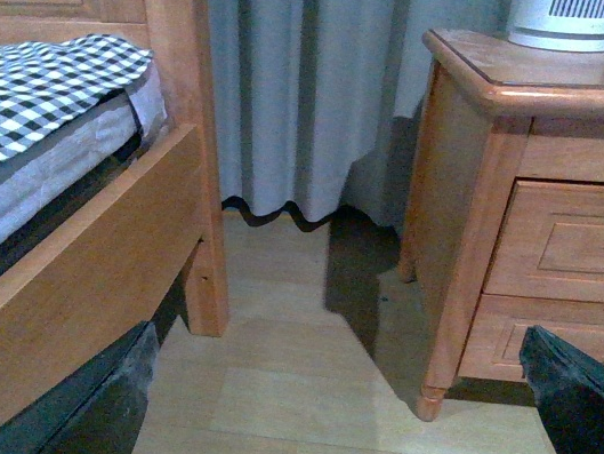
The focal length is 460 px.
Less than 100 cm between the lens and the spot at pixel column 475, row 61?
Yes
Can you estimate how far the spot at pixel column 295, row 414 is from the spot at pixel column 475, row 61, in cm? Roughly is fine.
The distance is about 54 cm.
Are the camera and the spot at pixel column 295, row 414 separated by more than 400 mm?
Yes
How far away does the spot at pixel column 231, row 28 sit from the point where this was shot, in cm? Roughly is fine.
It's 94 cm away.
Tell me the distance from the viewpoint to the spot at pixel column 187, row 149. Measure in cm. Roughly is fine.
Approximately 58 cm.
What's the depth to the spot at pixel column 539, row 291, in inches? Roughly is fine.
Approximately 21 in.
